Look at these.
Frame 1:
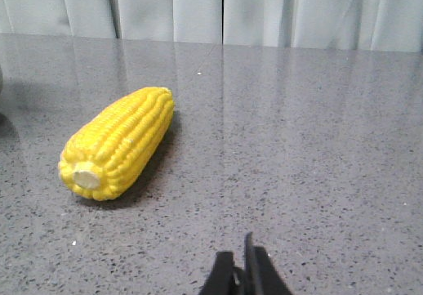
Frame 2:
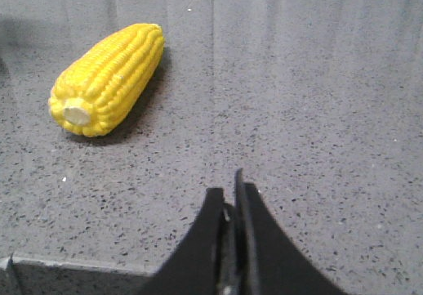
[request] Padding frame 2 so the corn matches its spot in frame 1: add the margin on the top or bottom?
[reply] top
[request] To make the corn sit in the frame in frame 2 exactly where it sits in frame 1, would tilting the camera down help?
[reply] no
